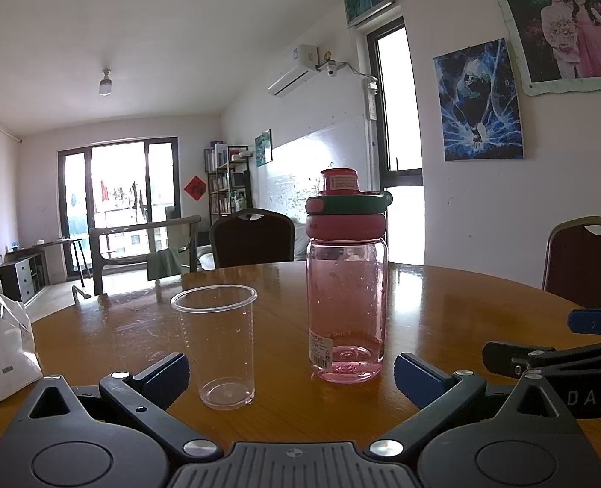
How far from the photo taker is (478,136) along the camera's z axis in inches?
52.00

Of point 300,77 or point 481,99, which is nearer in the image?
point 481,99

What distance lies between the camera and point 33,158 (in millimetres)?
3395

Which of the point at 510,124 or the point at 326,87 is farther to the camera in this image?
the point at 326,87

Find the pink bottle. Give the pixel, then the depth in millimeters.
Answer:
(348, 304), 268 millimeters

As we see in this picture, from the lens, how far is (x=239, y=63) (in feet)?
10.177

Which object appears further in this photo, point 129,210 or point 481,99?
point 129,210

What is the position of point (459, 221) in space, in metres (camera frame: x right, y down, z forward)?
(0.852, -0.132, 1.563)

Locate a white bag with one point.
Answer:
[2, 347]

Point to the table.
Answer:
[440,304]

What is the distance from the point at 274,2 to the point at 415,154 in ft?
5.365

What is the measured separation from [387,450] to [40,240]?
5266 mm

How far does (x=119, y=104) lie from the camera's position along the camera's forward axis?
3553mm

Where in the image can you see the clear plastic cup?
(222, 347)

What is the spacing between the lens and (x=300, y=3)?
201.3 centimetres

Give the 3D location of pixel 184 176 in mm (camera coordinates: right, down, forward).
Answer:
(-1840, -1104, 4782)

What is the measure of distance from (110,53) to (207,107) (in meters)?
2.187

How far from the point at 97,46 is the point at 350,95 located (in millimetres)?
2312

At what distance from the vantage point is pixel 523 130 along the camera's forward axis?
107.7 centimetres

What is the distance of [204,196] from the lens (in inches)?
196.98

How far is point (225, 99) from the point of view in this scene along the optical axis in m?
4.188
